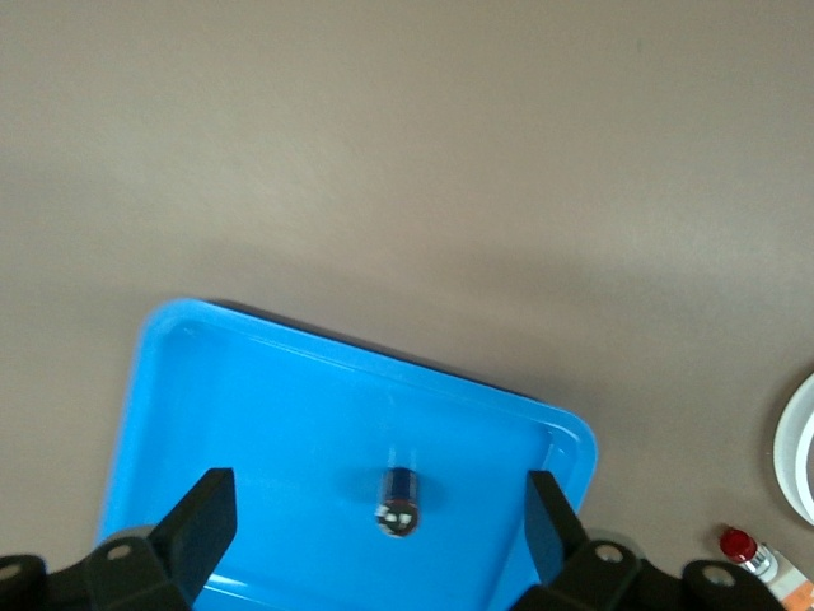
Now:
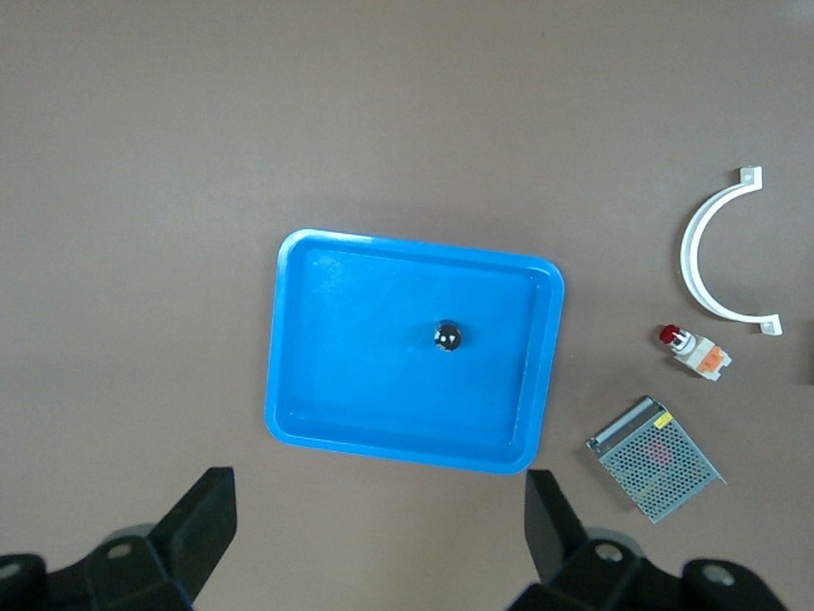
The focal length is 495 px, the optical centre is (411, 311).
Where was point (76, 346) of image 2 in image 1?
out of view
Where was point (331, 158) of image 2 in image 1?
[255, 183]
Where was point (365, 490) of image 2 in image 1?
out of view
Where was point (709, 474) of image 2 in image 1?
out of view
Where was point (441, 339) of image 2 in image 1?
[388, 517]
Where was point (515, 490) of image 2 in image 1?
out of view
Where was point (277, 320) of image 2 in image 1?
[127, 434]
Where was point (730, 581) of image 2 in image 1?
on the gripper
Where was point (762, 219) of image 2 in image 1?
out of view
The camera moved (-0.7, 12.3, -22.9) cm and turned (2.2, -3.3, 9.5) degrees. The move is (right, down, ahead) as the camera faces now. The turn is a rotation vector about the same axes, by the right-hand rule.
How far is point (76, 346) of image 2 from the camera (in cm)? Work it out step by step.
Same point in image 1: out of view, so can't triangulate
Depth ≈ 62.7 cm
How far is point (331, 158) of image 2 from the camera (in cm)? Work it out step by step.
Same point in image 1: (255, 183)
Lens distortion: small
Corrected for the turn = (255, 183) rotated by (-2.2, 3.3, -9.5) degrees = (270, 229)
Shift in y = 229 − 158 = 71 px
Pixels from centre = 229 − 311 = -82 px
Depth = (focal length × move down − pixels from centre × move ahead) / shift = (495 × 12.3 − (-82) × (-22.9)) / 71 = (6088.5 − 1877.8) / 71 = 4210.7 / 71 = 59.3 cm
